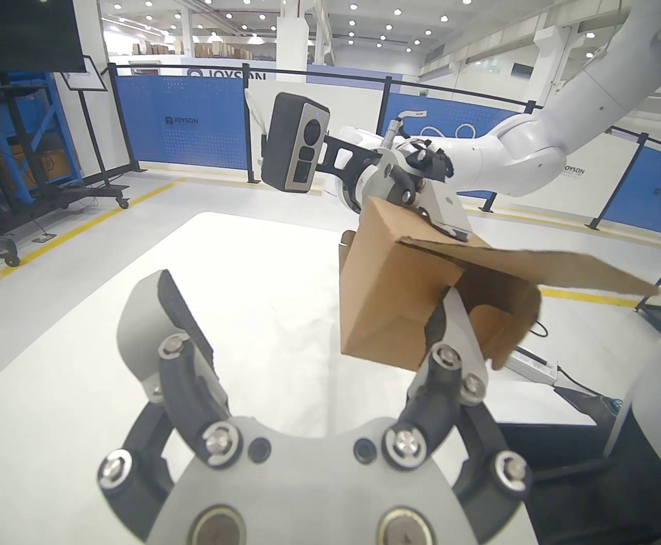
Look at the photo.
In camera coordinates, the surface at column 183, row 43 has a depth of 3.634m.
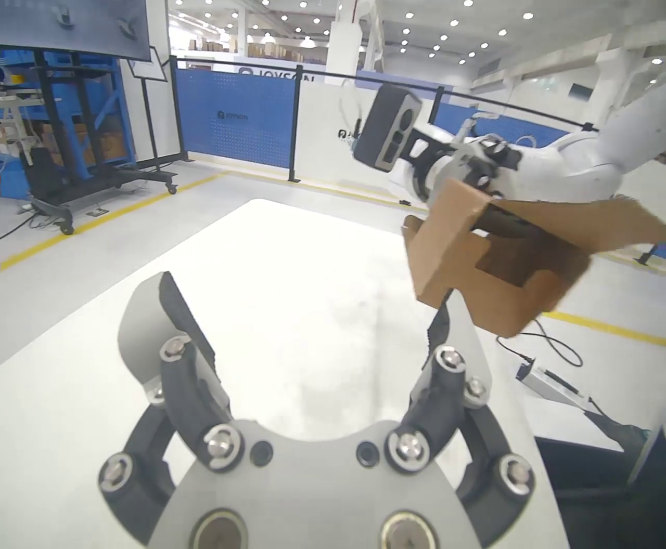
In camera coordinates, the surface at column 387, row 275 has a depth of 0.521m.
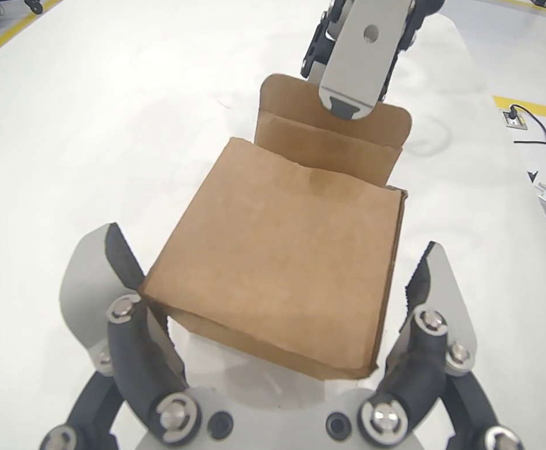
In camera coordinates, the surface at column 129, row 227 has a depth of 0.198m.
